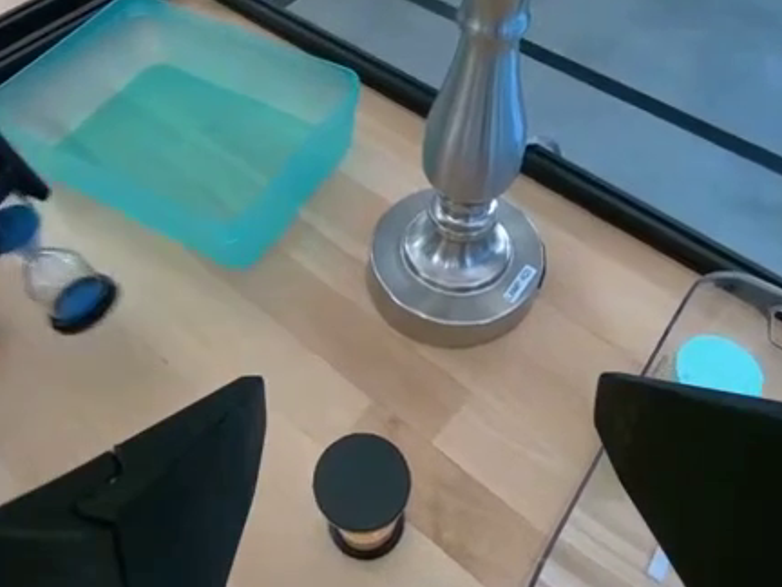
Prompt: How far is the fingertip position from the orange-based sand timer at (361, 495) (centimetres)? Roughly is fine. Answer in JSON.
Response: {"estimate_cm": 18}

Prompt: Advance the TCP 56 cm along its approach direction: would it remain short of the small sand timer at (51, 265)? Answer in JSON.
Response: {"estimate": false}

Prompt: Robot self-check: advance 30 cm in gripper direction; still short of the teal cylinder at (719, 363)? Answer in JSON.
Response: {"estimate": false}

